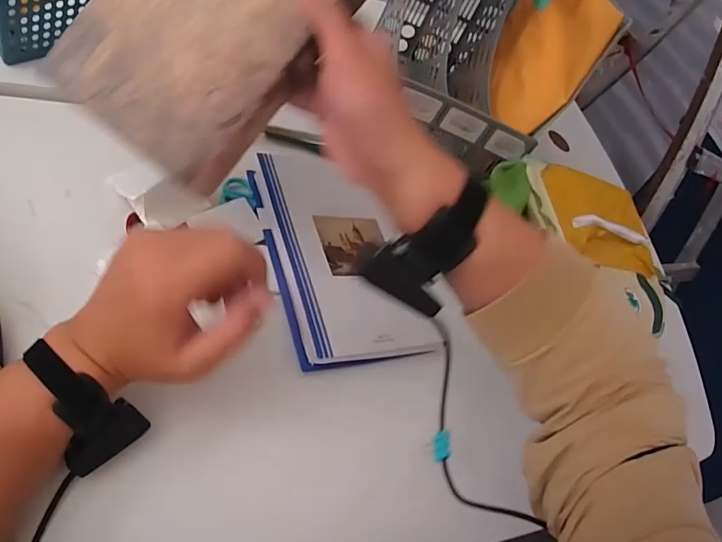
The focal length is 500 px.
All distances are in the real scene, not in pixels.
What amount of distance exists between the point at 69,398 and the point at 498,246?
30.2 cm

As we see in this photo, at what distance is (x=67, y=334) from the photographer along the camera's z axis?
0.295 metres

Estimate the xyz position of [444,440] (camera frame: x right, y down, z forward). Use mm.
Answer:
(80, 147, 419)

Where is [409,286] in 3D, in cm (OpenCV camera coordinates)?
(3.5, 1.1, 36.3)

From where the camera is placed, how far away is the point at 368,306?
0.496 meters

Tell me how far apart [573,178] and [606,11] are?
0.748ft

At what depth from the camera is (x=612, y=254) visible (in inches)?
23.14

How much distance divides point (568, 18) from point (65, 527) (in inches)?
32.34

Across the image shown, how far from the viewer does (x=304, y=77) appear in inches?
13.82

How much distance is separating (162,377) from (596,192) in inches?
23.34

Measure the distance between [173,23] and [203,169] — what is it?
114mm

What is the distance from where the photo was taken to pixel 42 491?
0.271m

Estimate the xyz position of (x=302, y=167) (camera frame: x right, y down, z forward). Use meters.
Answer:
(-0.065, -0.116, 0.553)

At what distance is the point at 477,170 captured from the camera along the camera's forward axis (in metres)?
0.714

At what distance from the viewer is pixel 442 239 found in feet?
1.129

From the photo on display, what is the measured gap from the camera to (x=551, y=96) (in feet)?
2.090

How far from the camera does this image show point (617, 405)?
307mm
